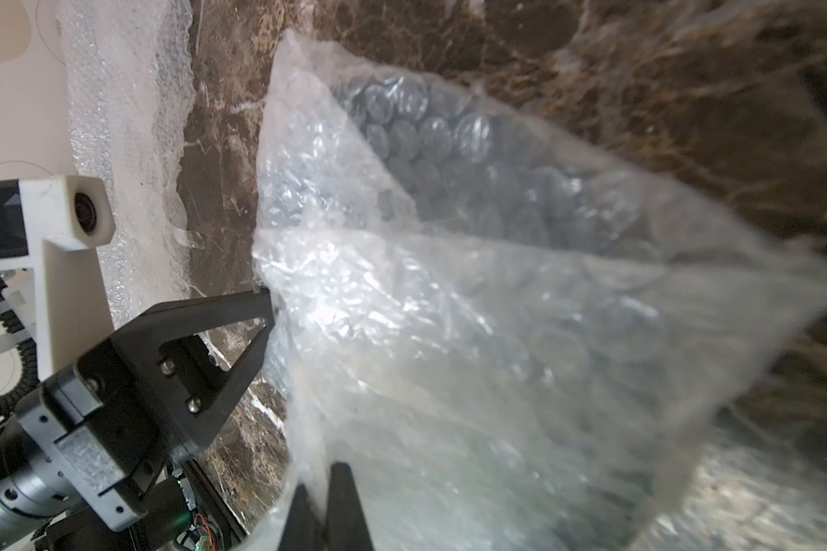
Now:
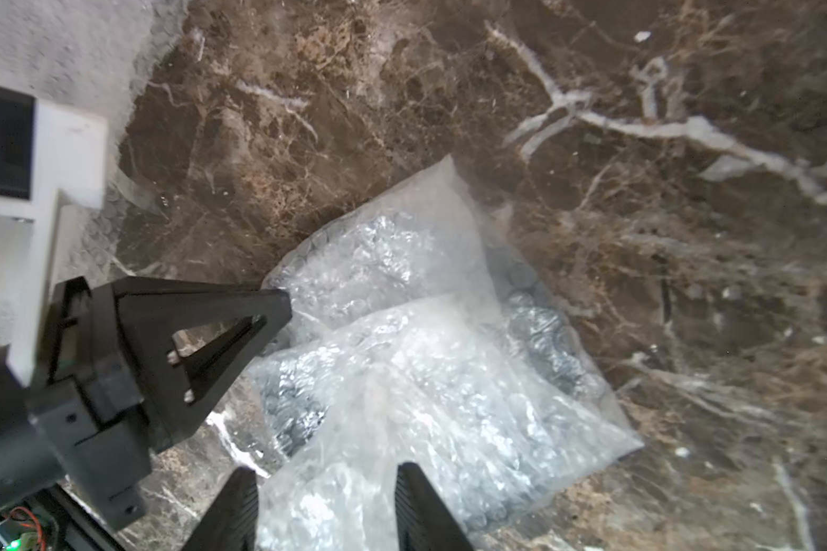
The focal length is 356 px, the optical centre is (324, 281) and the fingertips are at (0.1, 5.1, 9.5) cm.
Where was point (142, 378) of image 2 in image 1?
[134, 388]
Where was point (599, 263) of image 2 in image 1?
[645, 103]
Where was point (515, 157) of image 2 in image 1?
[466, 18]
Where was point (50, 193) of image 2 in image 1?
[38, 244]
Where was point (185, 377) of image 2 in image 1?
[182, 386]
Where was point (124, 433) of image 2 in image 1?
[92, 434]
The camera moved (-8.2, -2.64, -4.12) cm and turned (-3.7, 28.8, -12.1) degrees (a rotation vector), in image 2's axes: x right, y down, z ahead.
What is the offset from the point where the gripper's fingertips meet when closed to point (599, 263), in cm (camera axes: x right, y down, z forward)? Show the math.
Same point in image 1: (645, 103)
Lens distortion: small
Without the rotation = (645, 103) rotated by (3.7, -28.8, 12.1) degrees = (435, 163)
Shift in x = 435 - 599 = -164 px
Pixels from centre = 435 - 324 = 111 px
Depth = (focal length * move right - pixels from centre * move ahead) / shift = (356 * (-8.2) - 111 * (-4.12)) / (-164) = (-2919.2 - (-457.32)) / (-164) = -2461.88 / (-164) = 15.0 cm
Right of the camera = (x - centre x) * depth / focal length = (599 - 324) * 15.0 / 356 = 11.6 cm
Down from the camera = (y - centre y) * depth / focal length = (263 - 281) * 15.0 / 356 = -0.8 cm
Offset = (right, down, depth) - fingertips = (11.6, -0.8, 15.0) - (0.1, 5.1, 9.5) = (11.5, -5.9, 5.5) cm
Between the fingers? no
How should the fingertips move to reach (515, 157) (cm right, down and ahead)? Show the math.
Same point in image 1: (466, 18)
Lens distortion: small
Without the rotation = (466, 18) rotated by (3.7, -28.8, 12.1) degrees = (334, 26)
Shift in x = 334 - 515 = -181 px
Pixels from centre = 334 - 324 = 10 px
Depth = (focal length * move right - pixels from centre * move ahead) / shift = (356 * (-8.2) - 10 * (-4.12)) / (-181) = (-2919.2 - (-41.2)) / (-181) = -2878 / (-181) = 15.9 cm
Right of the camera ~ 8.5 cm
Down from the camera ~ -5.2 cm
Offset = (right, down, depth) - fingertips = (8.5, -5.2, 15.9) - (0.1, 5.1, 9.5) = (8.4, -10.3, 6.4) cm
Between the fingers? no
